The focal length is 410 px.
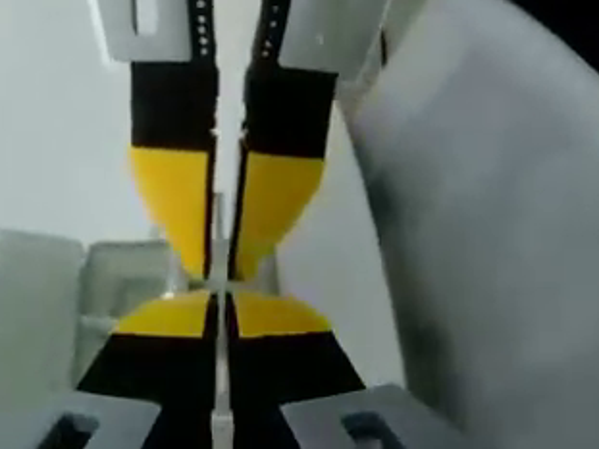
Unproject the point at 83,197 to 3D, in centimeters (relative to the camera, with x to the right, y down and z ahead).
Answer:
(-17.4, -1.6, 30.2)

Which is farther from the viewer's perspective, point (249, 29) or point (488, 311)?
point (249, 29)

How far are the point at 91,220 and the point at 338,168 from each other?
0.202m

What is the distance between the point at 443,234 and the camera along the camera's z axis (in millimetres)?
292

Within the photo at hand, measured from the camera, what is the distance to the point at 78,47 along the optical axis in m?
0.393

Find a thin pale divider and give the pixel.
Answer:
(216, 411)

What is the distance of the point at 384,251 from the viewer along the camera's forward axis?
1.088 ft

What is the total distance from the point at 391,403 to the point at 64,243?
0.238 m

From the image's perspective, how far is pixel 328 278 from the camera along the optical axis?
290mm

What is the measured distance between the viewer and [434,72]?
0.908 ft

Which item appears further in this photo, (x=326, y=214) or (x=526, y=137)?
(x=326, y=214)

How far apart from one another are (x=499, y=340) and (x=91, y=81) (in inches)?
16.97

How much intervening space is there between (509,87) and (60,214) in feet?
1.131

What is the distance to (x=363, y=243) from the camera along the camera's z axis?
304mm

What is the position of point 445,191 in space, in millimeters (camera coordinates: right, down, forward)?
(108, -19, 289)

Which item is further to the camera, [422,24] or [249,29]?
[249,29]

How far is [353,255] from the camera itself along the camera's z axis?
300mm

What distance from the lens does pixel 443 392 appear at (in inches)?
10.35
